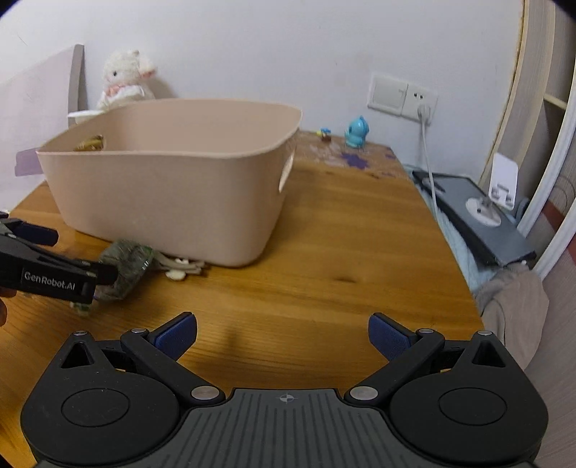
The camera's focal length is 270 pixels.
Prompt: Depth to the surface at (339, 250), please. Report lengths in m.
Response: About 0.285 m.

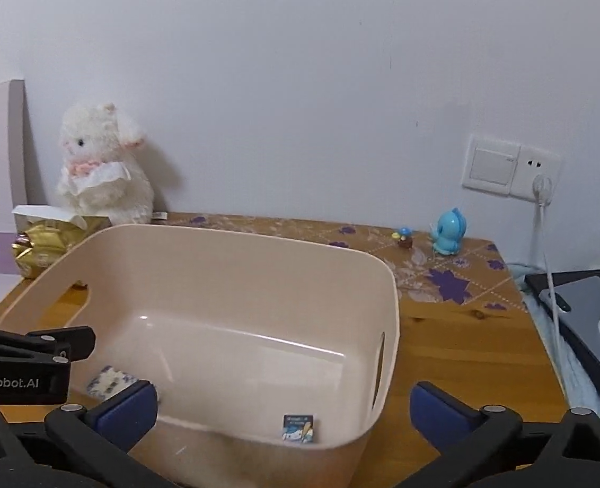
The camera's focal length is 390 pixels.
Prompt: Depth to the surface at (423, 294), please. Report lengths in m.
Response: About 0.484 m.

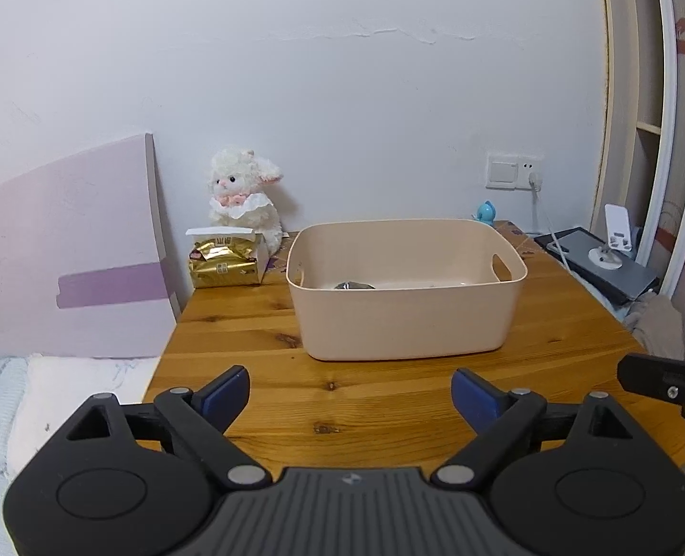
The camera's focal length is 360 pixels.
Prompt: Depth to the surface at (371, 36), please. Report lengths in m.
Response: About 0.625 m.

